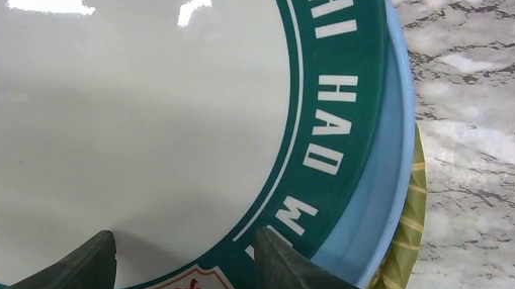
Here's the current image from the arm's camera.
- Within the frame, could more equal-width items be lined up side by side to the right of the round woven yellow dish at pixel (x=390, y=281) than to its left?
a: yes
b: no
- b
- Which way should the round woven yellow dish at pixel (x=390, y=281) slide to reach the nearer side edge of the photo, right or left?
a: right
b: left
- a
